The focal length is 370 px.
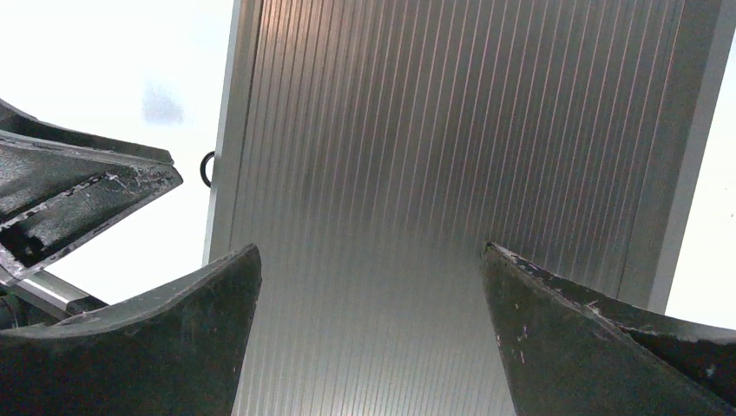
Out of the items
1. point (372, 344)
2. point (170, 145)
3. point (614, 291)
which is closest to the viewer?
point (614, 291)

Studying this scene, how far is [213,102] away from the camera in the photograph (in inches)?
11.43

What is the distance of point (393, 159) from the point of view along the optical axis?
0.16 metres

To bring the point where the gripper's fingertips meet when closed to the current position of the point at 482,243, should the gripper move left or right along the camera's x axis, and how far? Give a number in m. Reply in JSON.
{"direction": "right", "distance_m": 0.046}

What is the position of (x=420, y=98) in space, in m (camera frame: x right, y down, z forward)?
(0.020, -0.046, 0.154)

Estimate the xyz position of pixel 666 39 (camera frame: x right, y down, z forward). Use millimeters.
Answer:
(107, -62, 133)

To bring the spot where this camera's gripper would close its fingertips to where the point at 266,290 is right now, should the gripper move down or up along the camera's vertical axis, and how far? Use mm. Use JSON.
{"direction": "down", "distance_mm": 22}

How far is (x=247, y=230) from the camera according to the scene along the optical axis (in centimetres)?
17.8

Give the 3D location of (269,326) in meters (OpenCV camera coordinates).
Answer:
(-0.049, 0.056, 0.178)

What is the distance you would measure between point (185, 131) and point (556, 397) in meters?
0.30

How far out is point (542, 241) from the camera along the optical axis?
147 mm

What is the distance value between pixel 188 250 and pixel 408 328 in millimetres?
217

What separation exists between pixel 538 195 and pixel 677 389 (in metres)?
0.10

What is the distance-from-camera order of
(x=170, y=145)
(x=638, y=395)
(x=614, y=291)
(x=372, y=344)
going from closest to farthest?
1. (x=638, y=395)
2. (x=614, y=291)
3. (x=372, y=344)
4. (x=170, y=145)

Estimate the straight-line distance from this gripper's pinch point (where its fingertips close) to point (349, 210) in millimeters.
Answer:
25

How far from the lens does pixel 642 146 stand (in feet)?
0.45

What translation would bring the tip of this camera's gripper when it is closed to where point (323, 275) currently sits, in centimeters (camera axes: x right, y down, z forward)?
(-2.1, 1.3, 2.1)

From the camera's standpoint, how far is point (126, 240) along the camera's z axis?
0.32 metres

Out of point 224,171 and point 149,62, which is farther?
point 149,62

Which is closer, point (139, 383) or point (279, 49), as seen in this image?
point (139, 383)

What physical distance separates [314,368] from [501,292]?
98mm

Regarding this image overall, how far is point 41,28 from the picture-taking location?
0.33m

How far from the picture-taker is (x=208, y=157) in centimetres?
27.2

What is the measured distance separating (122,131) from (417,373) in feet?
1.01

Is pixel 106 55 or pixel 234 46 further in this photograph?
pixel 106 55

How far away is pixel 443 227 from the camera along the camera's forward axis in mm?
156

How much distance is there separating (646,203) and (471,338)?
8.5 cm
